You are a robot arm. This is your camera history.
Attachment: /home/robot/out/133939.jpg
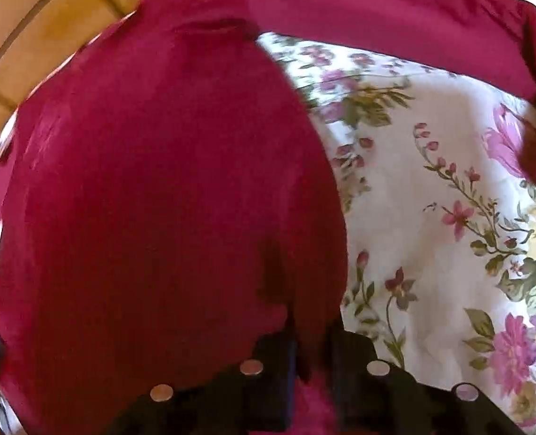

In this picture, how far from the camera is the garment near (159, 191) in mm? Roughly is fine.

Approximately 153 millimetres.

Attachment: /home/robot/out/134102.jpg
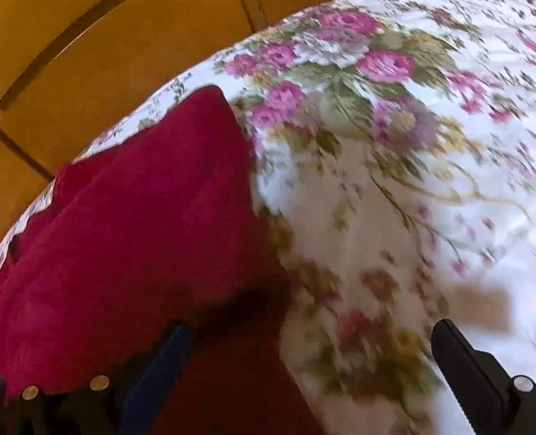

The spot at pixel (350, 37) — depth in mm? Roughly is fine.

Approximately 253 millimetres.

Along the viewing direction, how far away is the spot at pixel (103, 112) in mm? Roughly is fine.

Approximately 350 millimetres.

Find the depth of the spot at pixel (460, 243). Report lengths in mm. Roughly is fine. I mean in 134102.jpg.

Approximately 133 millimetres.

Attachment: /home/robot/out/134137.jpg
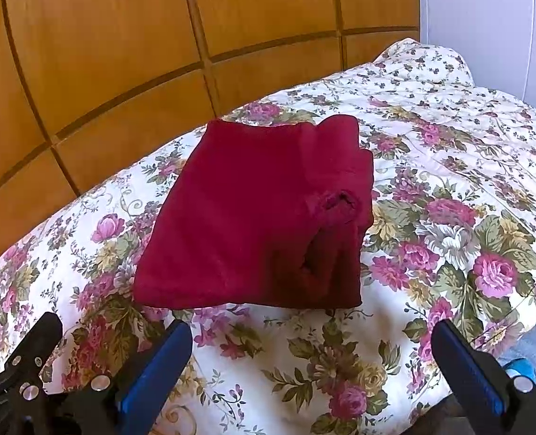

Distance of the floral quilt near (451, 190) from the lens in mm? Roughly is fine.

Approximately 323 millimetres.

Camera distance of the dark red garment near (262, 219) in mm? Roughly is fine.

Approximately 246 millimetres.

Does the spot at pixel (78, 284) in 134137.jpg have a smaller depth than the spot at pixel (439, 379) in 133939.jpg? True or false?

False.

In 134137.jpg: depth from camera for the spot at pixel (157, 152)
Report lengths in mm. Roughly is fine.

Approximately 560 millimetres.

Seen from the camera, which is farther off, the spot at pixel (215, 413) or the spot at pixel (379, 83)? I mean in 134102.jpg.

The spot at pixel (379, 83).

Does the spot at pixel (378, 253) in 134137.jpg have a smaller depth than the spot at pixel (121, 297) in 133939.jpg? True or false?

False.

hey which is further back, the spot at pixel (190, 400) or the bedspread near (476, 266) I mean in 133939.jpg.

The bedspread near (476, 266).

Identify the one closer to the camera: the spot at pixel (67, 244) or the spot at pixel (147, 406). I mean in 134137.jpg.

The spot at pixel (147, 406).

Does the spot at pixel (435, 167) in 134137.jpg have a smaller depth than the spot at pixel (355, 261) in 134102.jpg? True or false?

False.

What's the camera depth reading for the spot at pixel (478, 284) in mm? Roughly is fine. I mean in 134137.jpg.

Approximately 231 millimetres.

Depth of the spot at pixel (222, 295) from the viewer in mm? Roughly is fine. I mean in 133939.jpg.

Approximately 129 millimetres.

